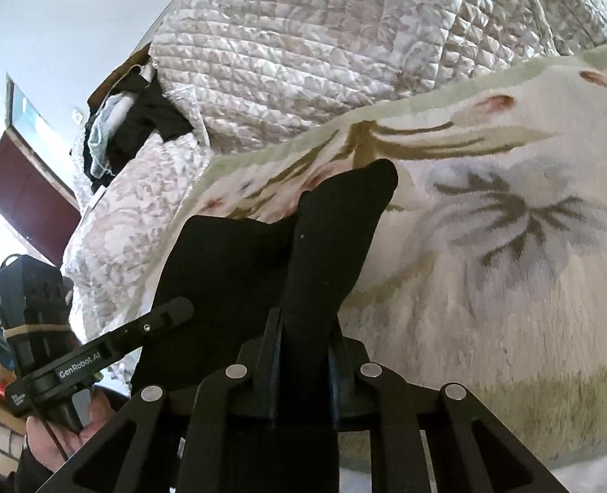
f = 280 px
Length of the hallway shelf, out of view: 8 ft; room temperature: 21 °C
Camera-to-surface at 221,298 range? 7.6 inches.
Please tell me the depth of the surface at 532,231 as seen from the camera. 5.9 inches.
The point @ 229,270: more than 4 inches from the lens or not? Yep.
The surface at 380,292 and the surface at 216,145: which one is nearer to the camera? The surface at 380,292.
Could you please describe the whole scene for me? A dark gripper is holding up a piece of black fabric over a pale surface with a woven floral design. Behind it is a quilted, light-coloured cover with some clothes or cloths piled on it at the upper left. At the left edge, a hand holds another dark device, and there is a reddish-brown door-like panel in the background.
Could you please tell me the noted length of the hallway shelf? The hallway shelf is noted as 8 ft long.
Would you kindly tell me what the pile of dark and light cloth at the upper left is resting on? The quilted, light-coloured cover
